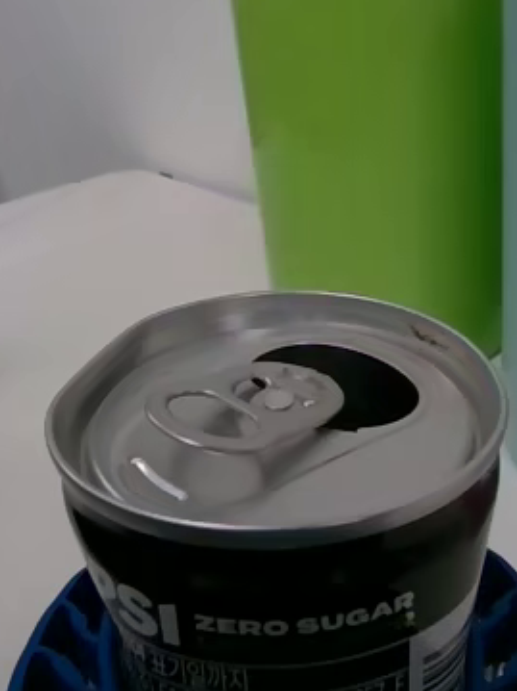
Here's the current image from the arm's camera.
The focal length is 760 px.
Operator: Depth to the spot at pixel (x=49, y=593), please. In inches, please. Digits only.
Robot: 12.3
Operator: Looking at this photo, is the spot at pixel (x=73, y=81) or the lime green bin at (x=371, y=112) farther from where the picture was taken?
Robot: spot at pixel (x=73, y=81)
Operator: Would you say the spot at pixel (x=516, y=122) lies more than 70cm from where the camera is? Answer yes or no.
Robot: no
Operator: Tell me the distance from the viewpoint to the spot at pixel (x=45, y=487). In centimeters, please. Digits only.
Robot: 37.6
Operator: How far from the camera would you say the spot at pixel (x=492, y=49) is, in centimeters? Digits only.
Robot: 33.5
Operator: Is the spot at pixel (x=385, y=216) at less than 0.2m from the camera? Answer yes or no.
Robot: no
